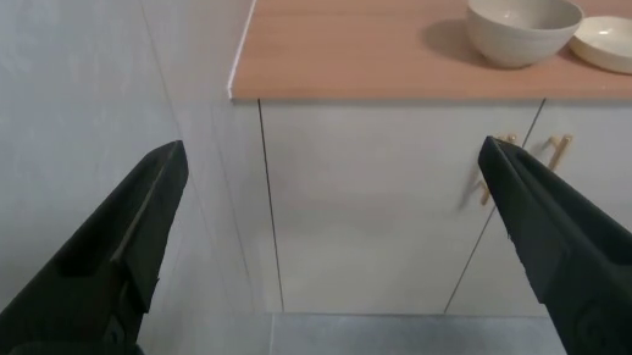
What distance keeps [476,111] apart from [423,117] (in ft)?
0.231

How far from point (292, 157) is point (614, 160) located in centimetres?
50.2

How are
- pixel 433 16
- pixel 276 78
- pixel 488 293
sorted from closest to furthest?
pixel 276 78, pixel 433 16, pixel 488 293

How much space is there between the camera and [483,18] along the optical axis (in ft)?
1.670

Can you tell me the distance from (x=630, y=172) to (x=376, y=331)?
697 mm

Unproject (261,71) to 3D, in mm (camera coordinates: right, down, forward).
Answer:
(-72, -140, 519)

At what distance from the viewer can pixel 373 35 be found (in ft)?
1.943

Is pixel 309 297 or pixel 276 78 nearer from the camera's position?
pixel 276 78

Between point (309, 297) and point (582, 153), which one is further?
point (309, 297)

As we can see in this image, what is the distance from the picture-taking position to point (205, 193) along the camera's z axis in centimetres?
39.9

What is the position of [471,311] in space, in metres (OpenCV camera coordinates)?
(0.390, 0.336, 1.007)

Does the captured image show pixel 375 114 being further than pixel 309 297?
No

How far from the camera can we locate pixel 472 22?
53.4cm

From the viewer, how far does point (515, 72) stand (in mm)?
534

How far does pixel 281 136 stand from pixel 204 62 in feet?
0.653

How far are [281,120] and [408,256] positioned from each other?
1.440 feet

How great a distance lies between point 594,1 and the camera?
2.415ft

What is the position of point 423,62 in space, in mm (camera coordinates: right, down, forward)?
(149, -158, 548)

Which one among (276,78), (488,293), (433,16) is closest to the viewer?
(276,78)

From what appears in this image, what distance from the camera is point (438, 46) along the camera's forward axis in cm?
57.6

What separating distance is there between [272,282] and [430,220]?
1.243ft

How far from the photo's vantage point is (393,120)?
547 millimetres

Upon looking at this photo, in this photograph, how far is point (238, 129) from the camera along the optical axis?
547 mm
